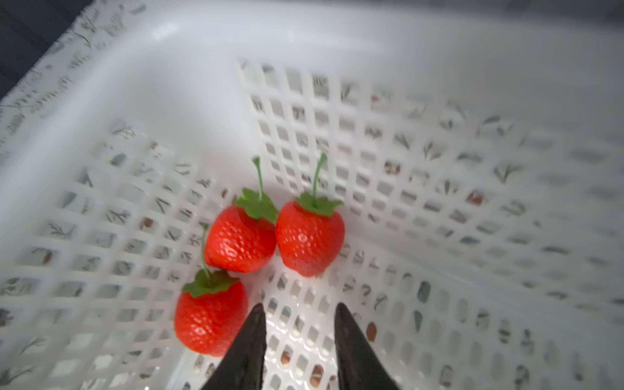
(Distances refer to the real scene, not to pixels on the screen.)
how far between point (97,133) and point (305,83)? Roughly 0.077 metres in a straight line.
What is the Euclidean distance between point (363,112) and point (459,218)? Best guess: 0.061 metres.
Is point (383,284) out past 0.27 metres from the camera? No.
